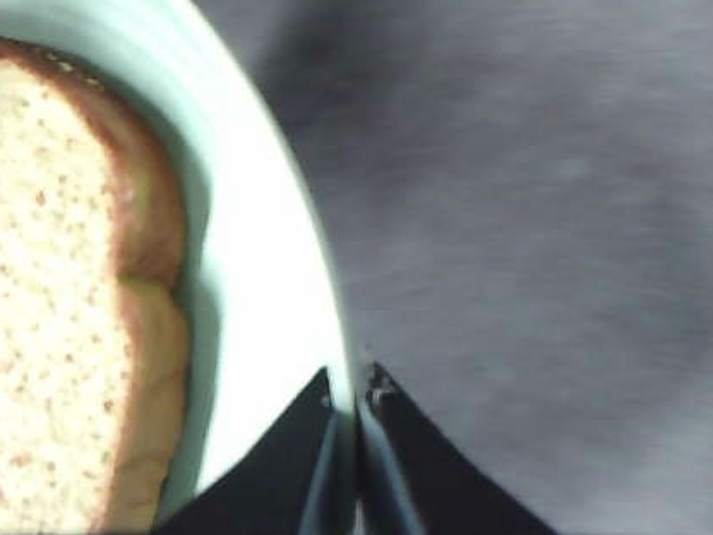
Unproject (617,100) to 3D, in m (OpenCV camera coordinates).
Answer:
(0.089, -0.057, 0.263)

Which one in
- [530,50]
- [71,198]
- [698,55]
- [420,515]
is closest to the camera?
[420,515]

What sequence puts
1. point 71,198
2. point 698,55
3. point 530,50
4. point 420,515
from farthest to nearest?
point 530,50, point 698,55, point 71,198, point 420,515

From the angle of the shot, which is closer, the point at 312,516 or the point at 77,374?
the point at 312,516

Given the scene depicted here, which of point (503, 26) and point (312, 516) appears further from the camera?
point (503, 26)

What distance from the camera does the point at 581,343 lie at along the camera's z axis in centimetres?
25.8

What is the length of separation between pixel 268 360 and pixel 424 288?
0.438 ft

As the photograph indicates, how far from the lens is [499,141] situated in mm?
278

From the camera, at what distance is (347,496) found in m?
0.120

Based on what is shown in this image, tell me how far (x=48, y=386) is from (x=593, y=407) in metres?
0.170

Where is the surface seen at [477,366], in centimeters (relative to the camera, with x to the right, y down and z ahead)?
(4.2, 3.4, 26.9)

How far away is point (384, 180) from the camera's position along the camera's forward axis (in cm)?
29.2

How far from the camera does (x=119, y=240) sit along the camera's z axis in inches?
6.07

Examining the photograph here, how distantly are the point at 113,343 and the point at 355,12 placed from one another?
19.8 cm

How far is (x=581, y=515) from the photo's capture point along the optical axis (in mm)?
251

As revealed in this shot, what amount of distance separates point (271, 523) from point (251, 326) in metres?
0.076

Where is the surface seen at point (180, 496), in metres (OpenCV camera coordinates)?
(-0.038, 0.050, 0.170)

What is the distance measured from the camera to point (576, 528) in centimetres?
25.1

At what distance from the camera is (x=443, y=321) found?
10.85 inches

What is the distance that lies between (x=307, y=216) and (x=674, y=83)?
0.184m

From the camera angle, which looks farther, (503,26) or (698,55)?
(503,26)

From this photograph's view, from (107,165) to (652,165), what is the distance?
0.179m

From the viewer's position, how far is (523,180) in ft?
0.894
